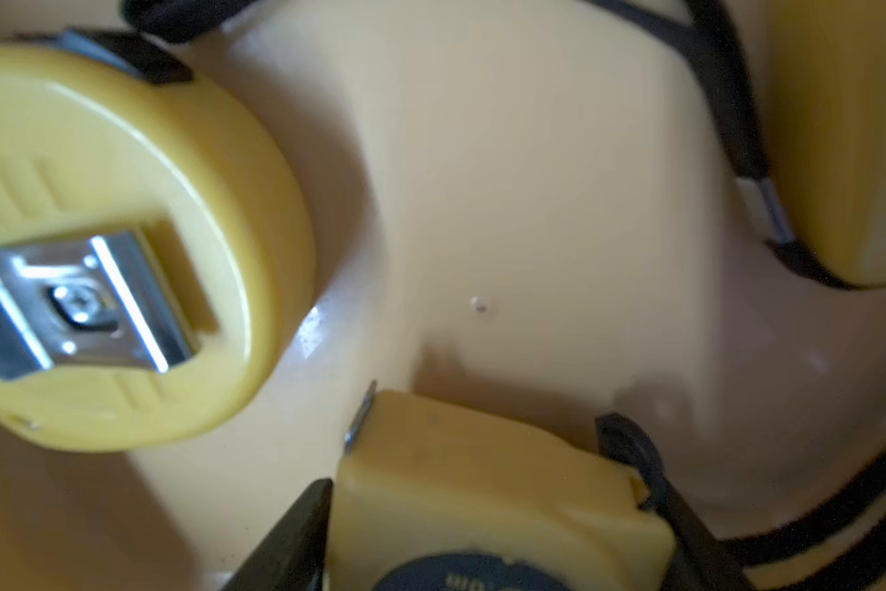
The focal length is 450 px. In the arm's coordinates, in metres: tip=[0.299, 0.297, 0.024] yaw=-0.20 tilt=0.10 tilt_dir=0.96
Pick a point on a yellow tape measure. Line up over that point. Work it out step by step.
Yellow tape measure: at (501, 562)
Spot straight below the gripper: (484, 511)
Offset right in the image ≈ 0.002 m
Offset up in the image ≈ 0.017 m, after correcting for the viewing angle (in raw pixels, the point is below the landing spot)
Image right, in the arm's axes = (cos(yaw), sin(yaw)) = (cos(-0.20), sin(-0.20)) = (0.980, -0.199)
Image up, in the arm's axes = (-sin(yaw), cos(yaw)) = (0.199, 0.980)
Move = offset right × image right + offset up × image up = 0.002 × (0.980, -0.199) + 0.017 × (0.199, 0.980) = (0.005, 0.016) m
Goal = tip + move = (0.299, 0.297) + (0.005, 0.016) = (0.304, 0.313) m
Length of the move = √(0.005² + 0.016²) = 0.017 m
Lined up already (within 0.02 m)? 0.017 < 0.02, so yes
